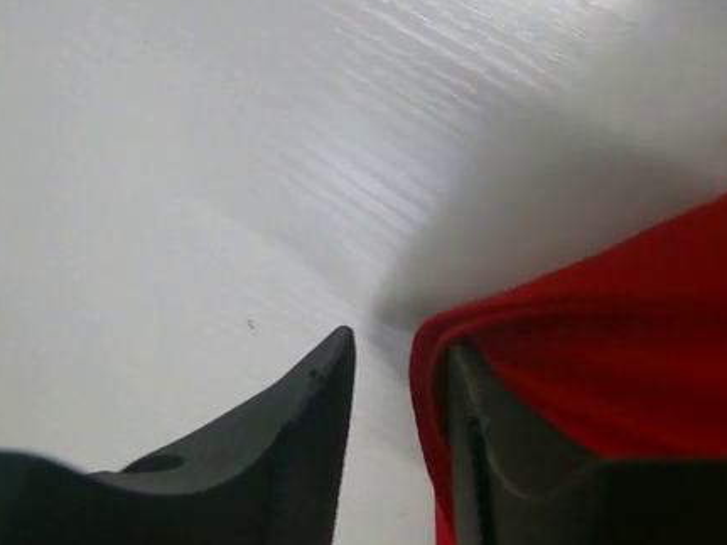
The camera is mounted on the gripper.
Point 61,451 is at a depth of 242 mm.
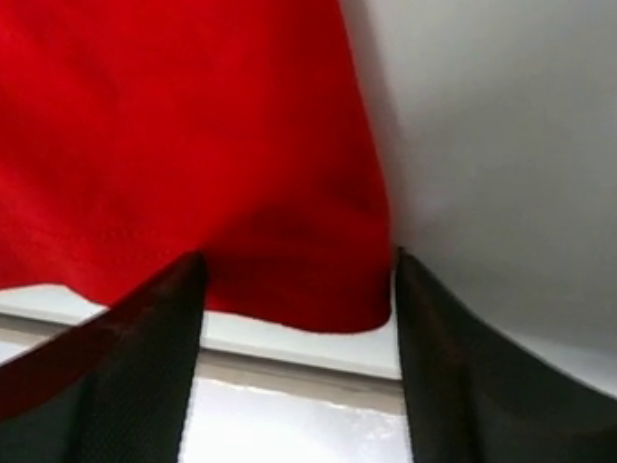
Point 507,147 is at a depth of 119 mm.
